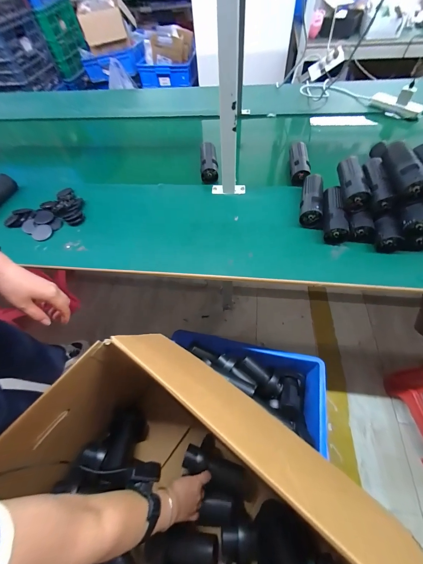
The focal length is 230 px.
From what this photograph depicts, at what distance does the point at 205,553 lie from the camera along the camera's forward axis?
0.51 meters

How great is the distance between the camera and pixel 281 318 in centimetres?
123.9

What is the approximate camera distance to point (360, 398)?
1.06m

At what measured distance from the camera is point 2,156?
4.578 ft

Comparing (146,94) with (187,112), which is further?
(146,94)

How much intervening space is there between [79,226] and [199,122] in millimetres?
738

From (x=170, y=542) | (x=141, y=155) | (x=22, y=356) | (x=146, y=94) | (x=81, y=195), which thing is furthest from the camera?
(x=146, y=94)

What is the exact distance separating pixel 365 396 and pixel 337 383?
0.13 meters

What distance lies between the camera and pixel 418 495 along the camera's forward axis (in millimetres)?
827

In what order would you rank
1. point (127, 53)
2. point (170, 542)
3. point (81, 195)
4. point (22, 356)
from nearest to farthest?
point (170, 542)
point (22, 356)
point (81, 195)
point (127, 53)

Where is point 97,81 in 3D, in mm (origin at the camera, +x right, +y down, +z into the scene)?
(-913, -1608, 1854)

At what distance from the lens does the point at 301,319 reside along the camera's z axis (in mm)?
1229

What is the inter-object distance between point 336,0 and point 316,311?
2.33 m

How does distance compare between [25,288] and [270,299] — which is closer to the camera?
[25,288]

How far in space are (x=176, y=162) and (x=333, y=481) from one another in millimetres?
1130

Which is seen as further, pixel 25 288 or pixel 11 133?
pixel 11 133

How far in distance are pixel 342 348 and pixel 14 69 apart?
8.895 feet

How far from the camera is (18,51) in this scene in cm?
167.1

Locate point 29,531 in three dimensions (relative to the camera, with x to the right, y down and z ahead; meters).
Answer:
(-0.188, 0.257, 0.238)

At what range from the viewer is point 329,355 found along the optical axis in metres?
1.13

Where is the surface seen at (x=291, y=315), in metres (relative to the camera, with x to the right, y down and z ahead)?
(0.436, 0.182, 1.250)

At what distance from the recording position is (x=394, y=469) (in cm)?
89.2

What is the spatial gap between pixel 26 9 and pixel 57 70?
329 millimetres
